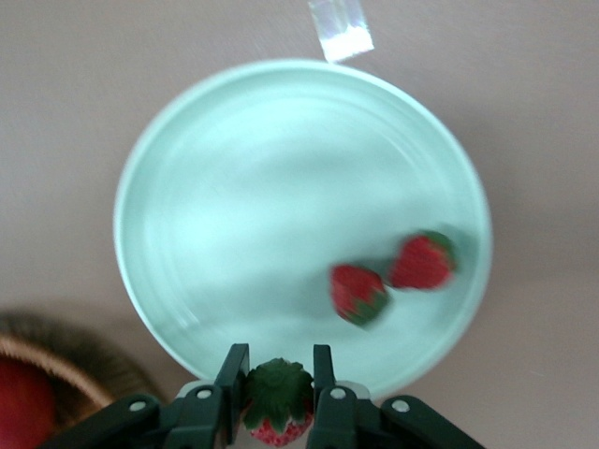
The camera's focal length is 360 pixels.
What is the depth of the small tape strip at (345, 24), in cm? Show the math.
Physical size ≈ 2.5 cm
Edges: (317, 33), (365, 18)
Apparent size = √((365 - 317)² + (33 - 18)²) = 50 px
Distance = focal length · physical size / apparent size = 360 · 2.5 / 50 = 18.0 cm
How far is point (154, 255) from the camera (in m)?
0.212
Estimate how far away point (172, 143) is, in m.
0.193
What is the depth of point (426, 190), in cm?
19.6
